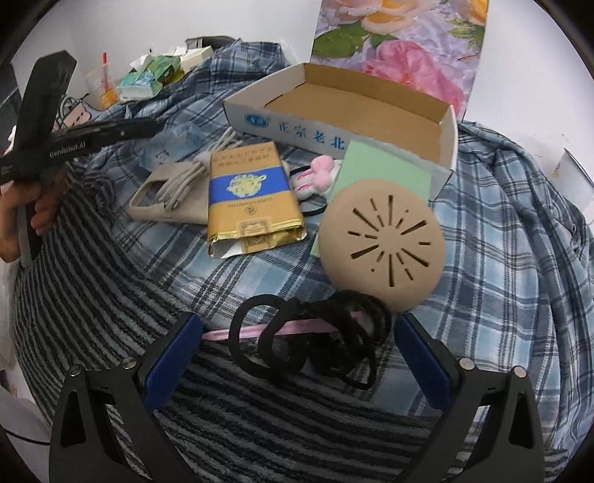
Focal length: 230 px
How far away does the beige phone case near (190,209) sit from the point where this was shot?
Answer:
0.159 m.
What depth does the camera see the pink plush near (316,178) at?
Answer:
0.156 m.
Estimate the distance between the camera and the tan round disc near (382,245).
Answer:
0.121 m.
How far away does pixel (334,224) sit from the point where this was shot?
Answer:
0.123 m.
